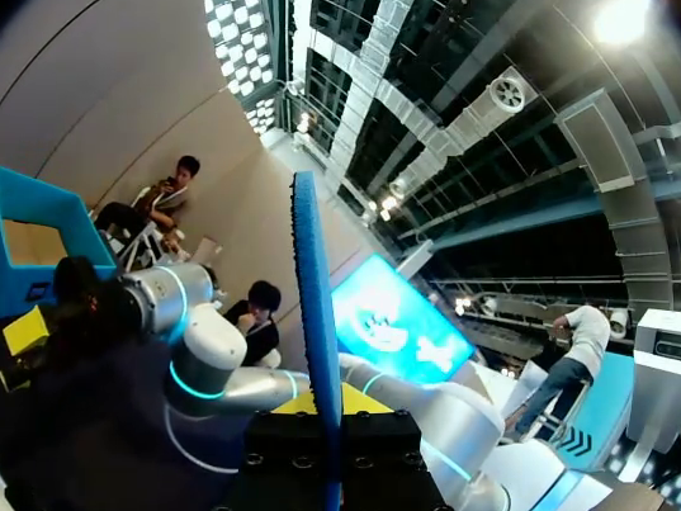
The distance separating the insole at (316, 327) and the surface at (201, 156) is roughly 2.60 m.
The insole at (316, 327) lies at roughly 0.08 m from the camera.
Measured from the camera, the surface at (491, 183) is 4.58 m away.
